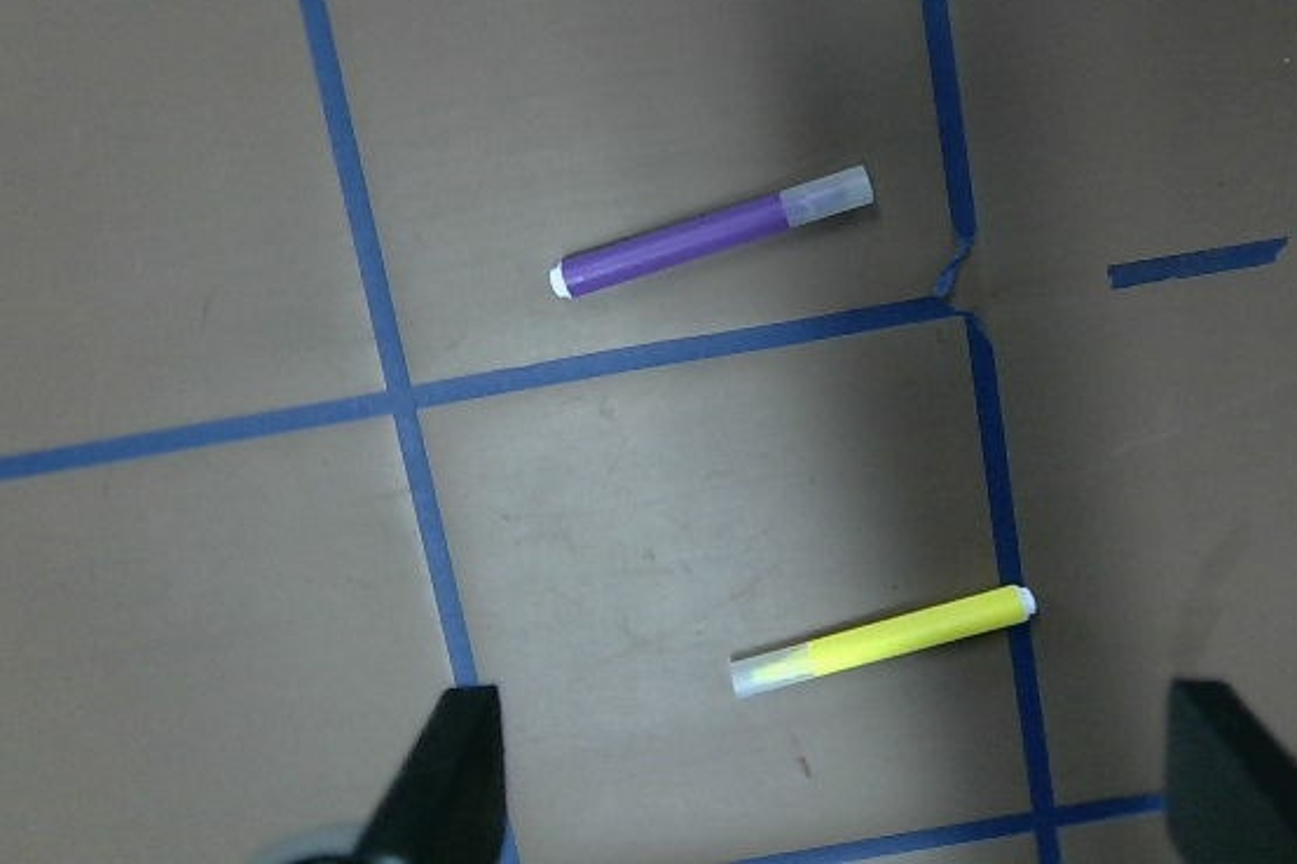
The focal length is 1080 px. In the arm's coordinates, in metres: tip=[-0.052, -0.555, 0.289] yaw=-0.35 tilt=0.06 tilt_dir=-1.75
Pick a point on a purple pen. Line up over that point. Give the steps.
Purple pen: pixel (762, 218)
Spot straight below the gripper: (777, 332)
Error right in the image ≈ -0.006 m
Error up in the image ≈ 0.048 m
Image right, in the arm's axes = (cos(yaw), sin(yaw)) = (cos(-0.35), sin(-0.35)) = (0.939, -0.343)
Image up, in the arm's axes = (-sin(yaw), cos(yaw)) = (0.343, 0.939)
Move = error right × image right + error up × image up = -0.006 × (0.939, -0.343) + 0.048 × (0.343, 0.939) = (0.011, 0.047) m
New position = tip + move = (-0.052, -0.555) + (0.011, 0.047) = (-0.041, -0.508) m
Length of the move = √(0.011² + 0.047²) = 0.048 m
Lined up before moving (within 0.02 m)? 0.048 ≥ 0.02, so no
